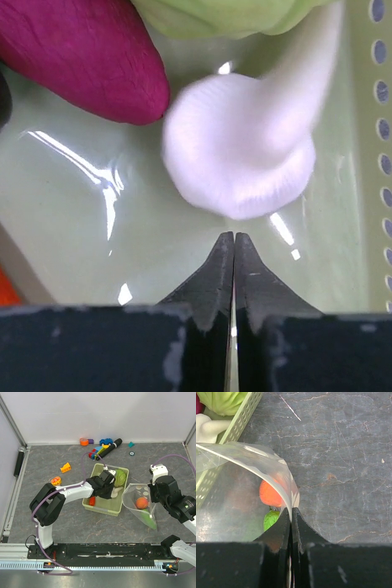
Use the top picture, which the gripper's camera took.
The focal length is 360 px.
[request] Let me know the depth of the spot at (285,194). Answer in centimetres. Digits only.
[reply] 13.7
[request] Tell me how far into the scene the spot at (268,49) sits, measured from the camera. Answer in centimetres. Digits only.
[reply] 14.1
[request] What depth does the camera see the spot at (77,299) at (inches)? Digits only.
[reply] 6.6
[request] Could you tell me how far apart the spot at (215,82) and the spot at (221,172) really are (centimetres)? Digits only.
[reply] 3.2
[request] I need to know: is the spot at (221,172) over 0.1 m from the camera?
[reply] Yes.
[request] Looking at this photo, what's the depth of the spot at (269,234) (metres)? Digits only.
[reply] 0.168
